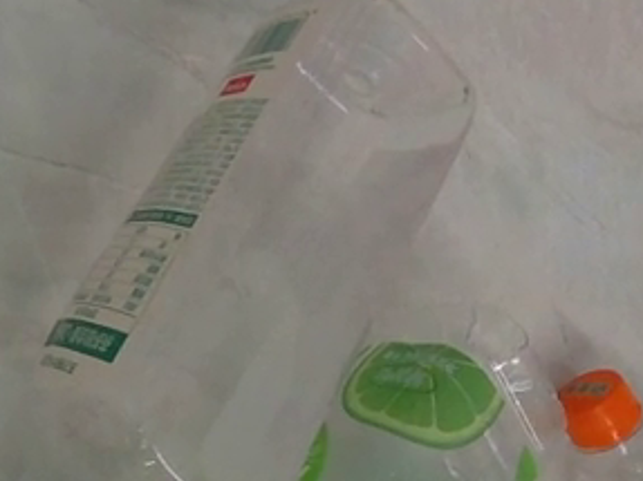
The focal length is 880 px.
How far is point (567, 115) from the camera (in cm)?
39.1
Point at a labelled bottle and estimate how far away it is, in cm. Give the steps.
Location: (198, 352)
Endpoints: (59, 321), (307, 445)
Size in the image = √((307 − 59)² + (445 − 321)²) = 277 px
Physical size ≈ 6.5 cm
Distance from the camera = focal length × physical size ÷ size in the image = 880 × 6.5 ÷ 277 = 20.6 cm
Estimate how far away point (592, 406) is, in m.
0.337
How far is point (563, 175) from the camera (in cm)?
38.3
